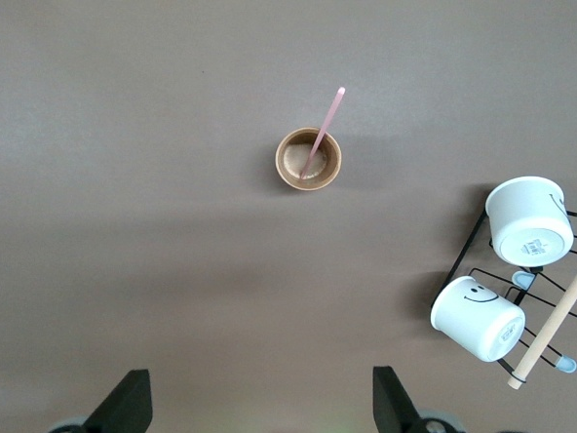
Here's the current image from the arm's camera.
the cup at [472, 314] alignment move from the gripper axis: right: 10.1 inches, then down: 3.3 inches
